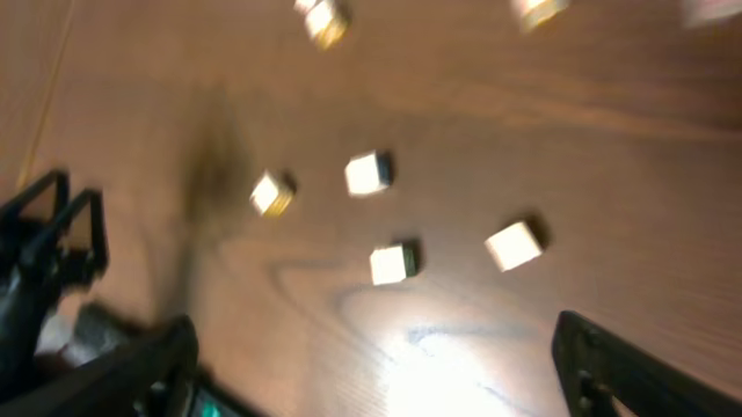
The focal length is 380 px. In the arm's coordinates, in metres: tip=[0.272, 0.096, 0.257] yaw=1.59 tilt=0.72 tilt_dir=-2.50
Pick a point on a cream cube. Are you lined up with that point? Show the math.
Cream cube: at (392, 260)
Where the gripper would land if lowered vertically: (507, 283)
Error right in the image ≈ -0.099 m
Error up in the image ≈ 0.021 m
Image right, in the arm's axes = (cos(yaw), sin(yaw)) = (cos(1.59), sin(1.59)) = (-0.019, 1.000)
Image up, in the arm's axes = (-sin(yaw), cos(yaw)) = (-1.000, -0.019)
Move = error right × image right + error up × image up = -0.099 × (-0.019, 1.000) + 0.021 × (-1.000, -0.019) = (-0.019, -0.099) m
Target = tip + move = (0.272, 0.096) + (-0.019, -0.099) = (0.253, -0.003) m
Distance to move = √((-0.019)² + (-0.099)²) = 0.101 m
Lined up (within 0.02 m)? 0.101 ≥ 0.02, so no
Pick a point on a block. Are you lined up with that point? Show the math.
Block: at (514, 247)
Where the gripper would land if lowered vertically: (507, 283)
Error right in the image ≈ 0.010 m
Error up in the image ≈ 0.031 m
Image right, in the arm's axes = (cos(yaw), sin(yaw)) = (cos(1.59), sin(1.59)) = (-0.019, 1.000)
Image up, in the arm's axes = (-sin(yaw), cos(yaw)) = (-1.000, -0.019)
Move = error right × image right + error up × image up = 0.010 × (-0.019, 1.000) + 0.031 × (-1.000, -0.019) = (-0.031, 0.009) m
Target = tip + move = (0.272, 0.096) + (-0.031, 0.009) = (0.241, 0.105) m
Distance to move = √((-0.031)² + 0.009²) = 0.032 m
Lined up (within 0.02 m)? 0.032 ≥ 0.02, so no
